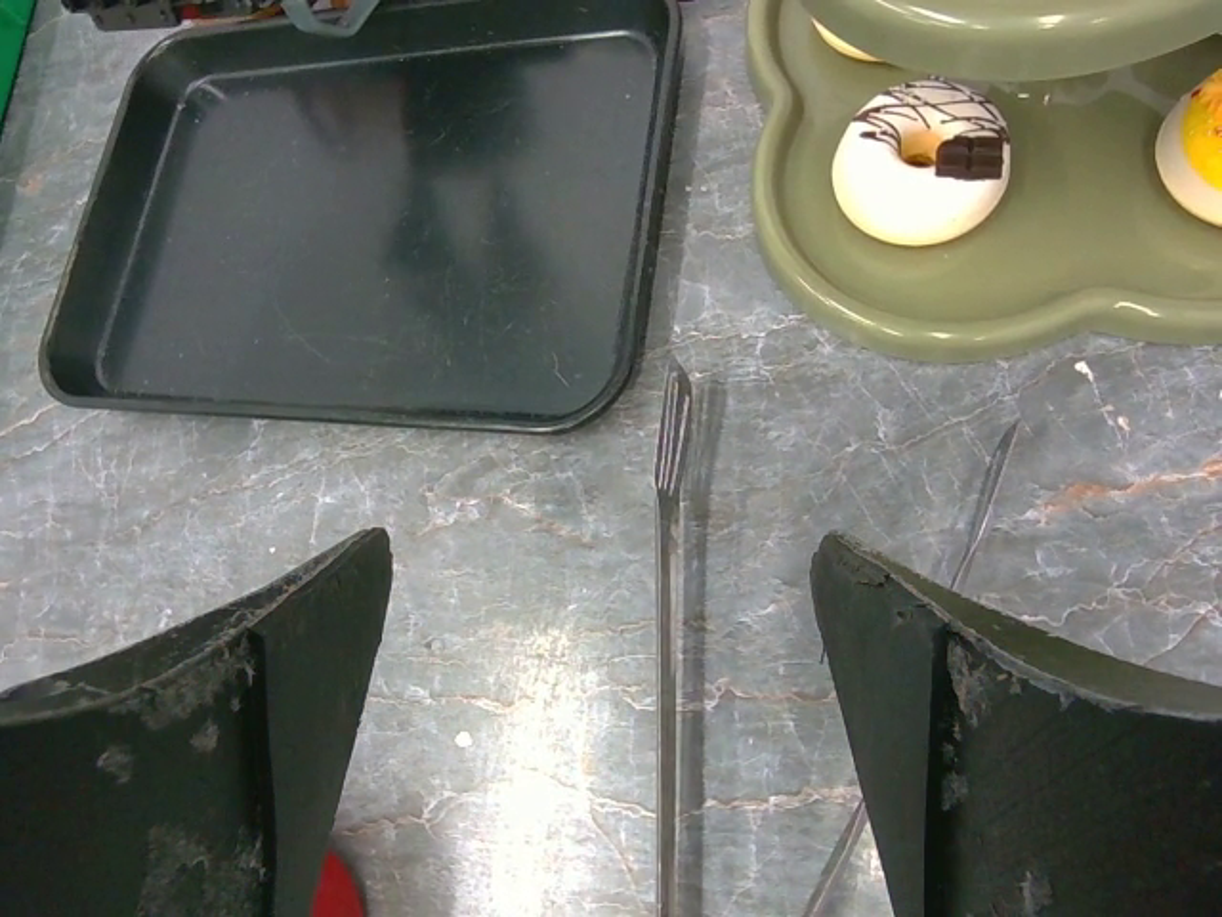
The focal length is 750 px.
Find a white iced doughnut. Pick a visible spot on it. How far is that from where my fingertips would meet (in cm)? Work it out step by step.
Where the fingertips would meet: pixel (597, 549), depth ≈ 14.9 cm
White iced doughnut: pixel (923, 153), depth ≈ 29.5 cm
Forward = object depth - fingertip depth = 29.5 - 14.9 = 14.6 cm
Right of the fingertips ≈ 12.8 cm
Down from the fingertips ≈ -14.0 cm
Straight-line distance = √(forward² + right² + down²) = √(14.6² + 12.8² + (-14.0)²) = 23.9 cm
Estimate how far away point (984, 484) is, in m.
0.284
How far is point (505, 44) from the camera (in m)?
0.408
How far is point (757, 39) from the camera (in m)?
0.349
